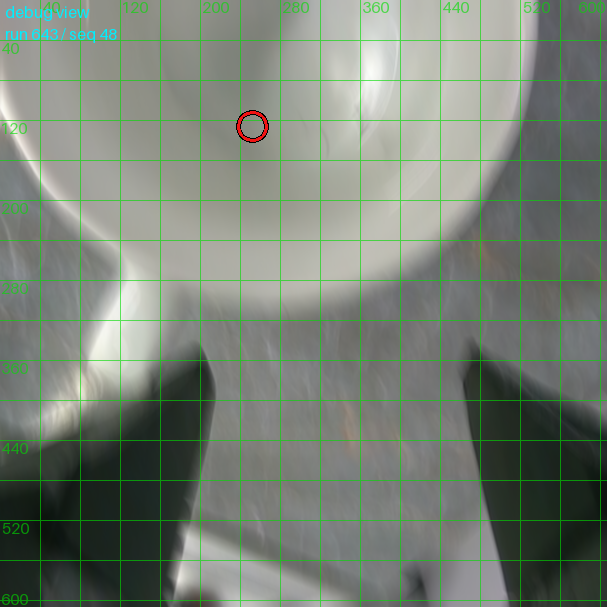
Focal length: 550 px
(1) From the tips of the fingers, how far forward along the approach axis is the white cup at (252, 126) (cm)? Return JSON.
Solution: {"result_cm": 7.0}
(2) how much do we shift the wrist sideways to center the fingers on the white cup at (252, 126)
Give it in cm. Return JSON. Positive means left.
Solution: {"left_cm": 2.7}
